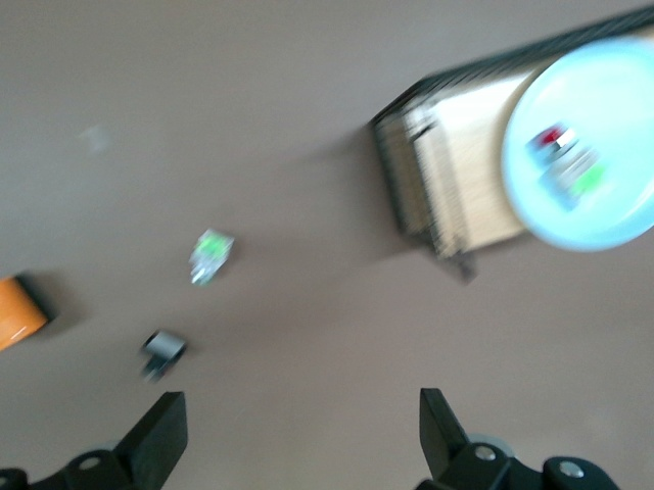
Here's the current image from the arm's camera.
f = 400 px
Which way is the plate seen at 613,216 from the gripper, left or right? My answer: right.
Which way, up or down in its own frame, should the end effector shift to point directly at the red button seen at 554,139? The gripper should go up.
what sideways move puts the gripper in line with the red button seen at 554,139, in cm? Roughly 21 centimetres right.
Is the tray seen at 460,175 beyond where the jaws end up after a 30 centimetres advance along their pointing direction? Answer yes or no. No.
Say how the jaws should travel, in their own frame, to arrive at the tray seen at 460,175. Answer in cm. Go 13 centimetres right, 11 centimetres up and 22 centimetres forward.
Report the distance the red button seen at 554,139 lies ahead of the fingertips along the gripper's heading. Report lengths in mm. Roughly 205 millimetres ahead of the tips.
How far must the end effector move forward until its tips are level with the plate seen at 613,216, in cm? 23 centimetres forward.
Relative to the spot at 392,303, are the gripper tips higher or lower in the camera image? In the camera image, the gripper tips appear lower than the spot at 392,303.
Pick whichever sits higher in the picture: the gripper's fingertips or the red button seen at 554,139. In the picture, the red button seen at 554,139 appears higher than the gripper's fingertips.
